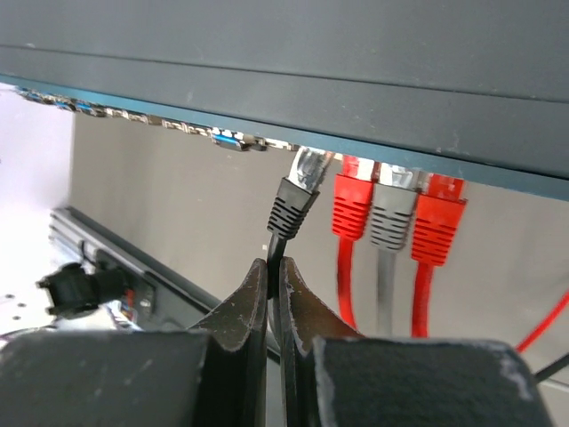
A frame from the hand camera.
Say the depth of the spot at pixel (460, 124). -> about 3.5 inches
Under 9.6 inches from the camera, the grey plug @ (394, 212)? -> yes
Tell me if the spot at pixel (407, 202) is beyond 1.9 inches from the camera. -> yes
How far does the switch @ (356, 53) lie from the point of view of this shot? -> about 3.9 inches
